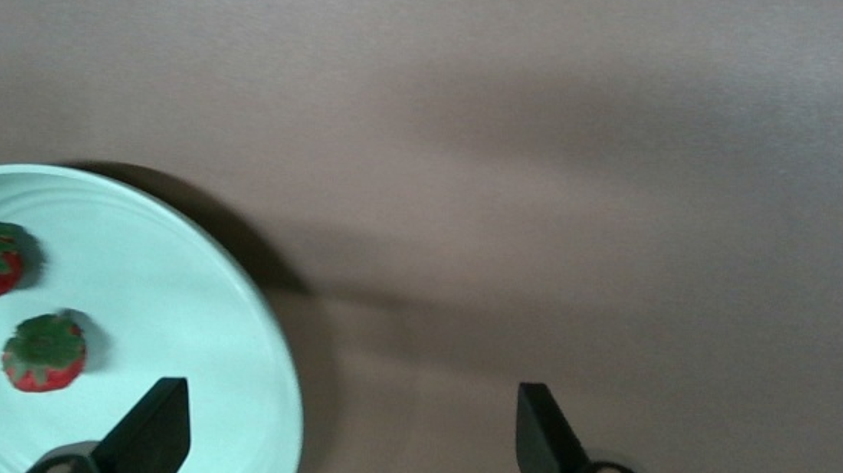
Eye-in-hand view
How far should I advance the hand so its fingertips are level with the small red strawberry at pixel (43, 358) (millimetres)? Leave out the unit.
60
How far forward is the pale mint-green plate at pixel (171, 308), measured from the fingertips along where the gripper points (millimetres)? Leave out the unit.
77
How far across, left or right, is the pale mint-green plate from the jaws (millimetres)?
left: 83
Is the small red strawberry at pixel (43, 358) left or right of the gripper, and by how much (millimetres)?
left: 130
